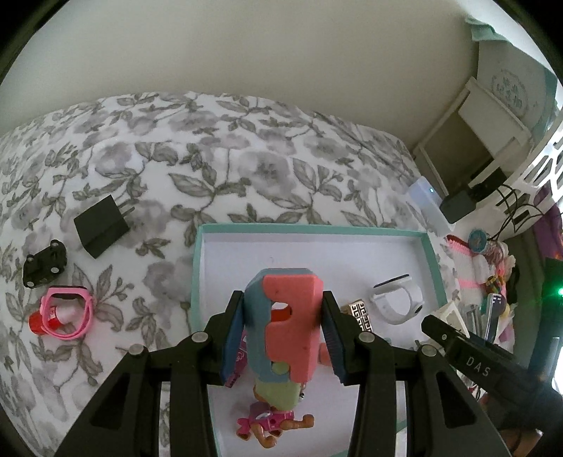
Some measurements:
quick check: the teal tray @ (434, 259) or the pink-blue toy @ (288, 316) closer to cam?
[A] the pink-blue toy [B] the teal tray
A
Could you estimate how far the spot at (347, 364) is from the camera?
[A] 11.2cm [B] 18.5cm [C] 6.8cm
C
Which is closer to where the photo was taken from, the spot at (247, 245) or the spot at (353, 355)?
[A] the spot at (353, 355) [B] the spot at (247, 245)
A
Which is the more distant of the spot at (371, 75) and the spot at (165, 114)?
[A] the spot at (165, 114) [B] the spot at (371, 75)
B
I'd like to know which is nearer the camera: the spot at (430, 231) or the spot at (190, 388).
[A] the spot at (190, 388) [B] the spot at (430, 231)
A
